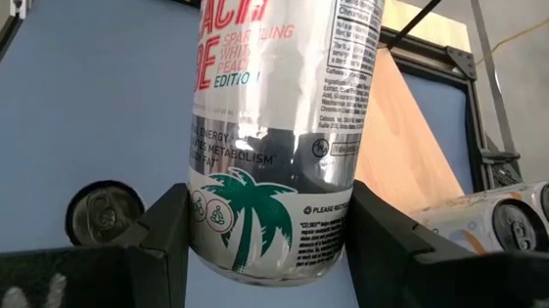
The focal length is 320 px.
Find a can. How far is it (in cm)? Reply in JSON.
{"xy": [291, 23], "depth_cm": 7.6}
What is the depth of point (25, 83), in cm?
38.6
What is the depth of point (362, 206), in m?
0.087
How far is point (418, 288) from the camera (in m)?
0.064
